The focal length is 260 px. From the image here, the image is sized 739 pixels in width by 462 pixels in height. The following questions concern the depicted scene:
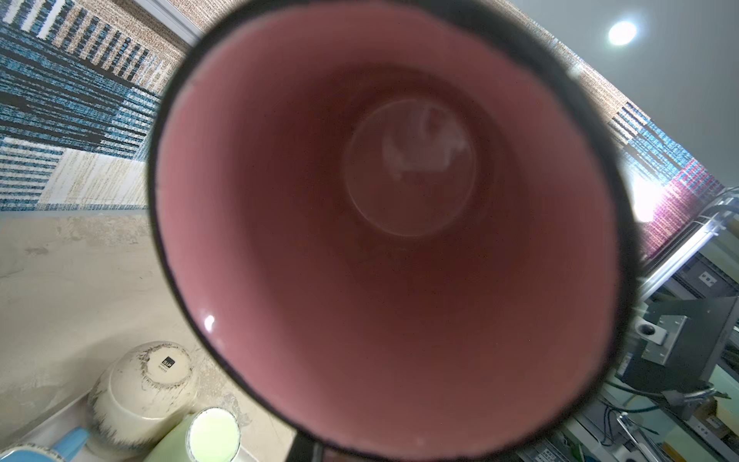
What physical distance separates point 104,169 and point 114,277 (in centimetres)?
21.5

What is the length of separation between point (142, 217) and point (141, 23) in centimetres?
37.1

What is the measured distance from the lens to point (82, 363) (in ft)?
1.062

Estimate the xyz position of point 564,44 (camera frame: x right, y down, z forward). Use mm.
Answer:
(507, -401, 621)

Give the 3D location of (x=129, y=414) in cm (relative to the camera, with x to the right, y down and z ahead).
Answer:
(-22.5, 18.0, 25.9)

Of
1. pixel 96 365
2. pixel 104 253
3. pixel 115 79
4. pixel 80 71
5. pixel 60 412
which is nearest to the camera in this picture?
pixel 60 412

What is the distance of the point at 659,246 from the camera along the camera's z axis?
2.070 feet

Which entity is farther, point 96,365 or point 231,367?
point 96,365

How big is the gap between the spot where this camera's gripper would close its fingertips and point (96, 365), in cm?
42.4

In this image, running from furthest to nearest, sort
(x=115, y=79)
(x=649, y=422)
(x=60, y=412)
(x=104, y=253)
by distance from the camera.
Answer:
(x=649, y=422), (x=104, y=253), (x=115, y=79), (x=60, y=412)

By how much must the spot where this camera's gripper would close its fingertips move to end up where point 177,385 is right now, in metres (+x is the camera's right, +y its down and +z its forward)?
(-0.198, 0.121, 0.196)

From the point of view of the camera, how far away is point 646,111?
61.1cm

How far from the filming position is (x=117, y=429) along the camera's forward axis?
25.7 cm

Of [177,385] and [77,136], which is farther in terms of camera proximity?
[77,136]

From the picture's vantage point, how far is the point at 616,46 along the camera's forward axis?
0.609 meters

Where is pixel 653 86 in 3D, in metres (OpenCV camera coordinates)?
(0.703, -0.299, 0.605)

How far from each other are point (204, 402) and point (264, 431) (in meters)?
0.105

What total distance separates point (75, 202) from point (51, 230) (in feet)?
0.340

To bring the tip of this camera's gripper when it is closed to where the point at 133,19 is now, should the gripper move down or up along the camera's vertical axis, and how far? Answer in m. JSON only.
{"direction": "up", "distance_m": 0.344}

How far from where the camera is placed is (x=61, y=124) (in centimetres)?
40.8

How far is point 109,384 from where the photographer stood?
267mm

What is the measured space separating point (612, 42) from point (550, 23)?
14.6cm

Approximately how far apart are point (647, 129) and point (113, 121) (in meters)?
1.139

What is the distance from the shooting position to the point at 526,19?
0.630 meters

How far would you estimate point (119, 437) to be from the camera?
0.258 m

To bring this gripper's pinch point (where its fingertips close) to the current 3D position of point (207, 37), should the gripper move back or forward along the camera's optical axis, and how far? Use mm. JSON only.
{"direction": "back", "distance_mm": 45}

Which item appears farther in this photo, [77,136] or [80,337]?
[77,136]
